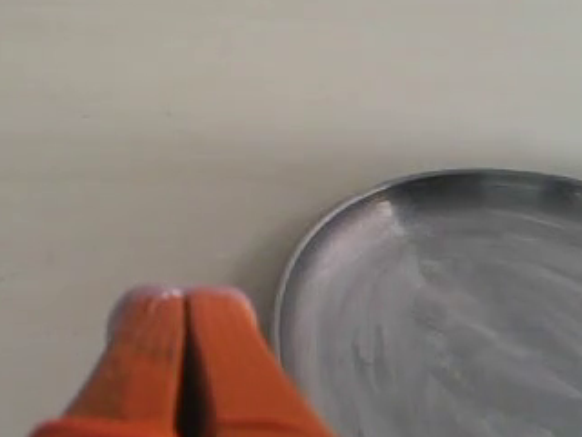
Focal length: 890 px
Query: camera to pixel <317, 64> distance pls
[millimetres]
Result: 546 mm
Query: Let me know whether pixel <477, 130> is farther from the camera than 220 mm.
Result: yep
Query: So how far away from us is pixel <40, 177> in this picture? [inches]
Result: 16.6 in
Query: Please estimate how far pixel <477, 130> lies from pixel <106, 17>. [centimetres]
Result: 23.7 cm
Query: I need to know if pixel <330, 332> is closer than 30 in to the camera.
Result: yep
